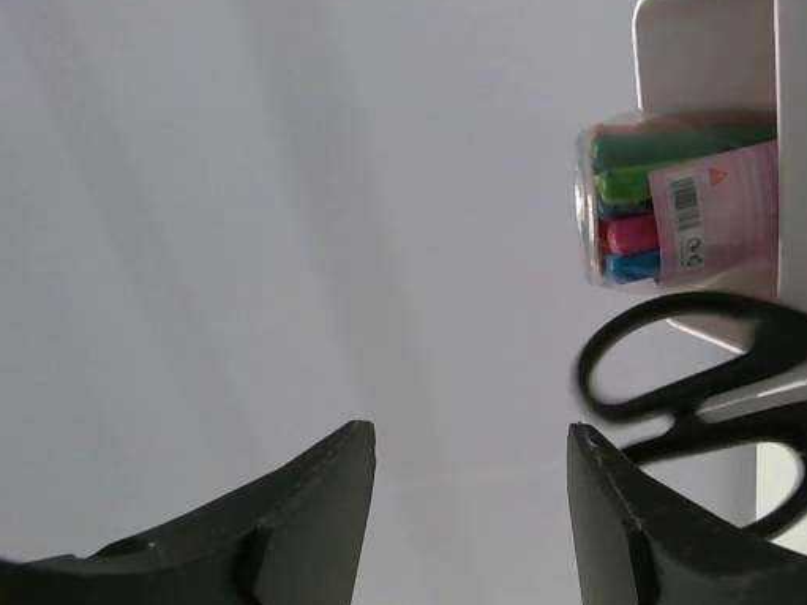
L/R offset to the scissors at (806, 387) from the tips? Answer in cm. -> Right by 7.5 cm
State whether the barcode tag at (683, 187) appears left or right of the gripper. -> Right
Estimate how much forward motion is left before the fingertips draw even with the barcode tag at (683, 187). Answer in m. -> 0.044 m
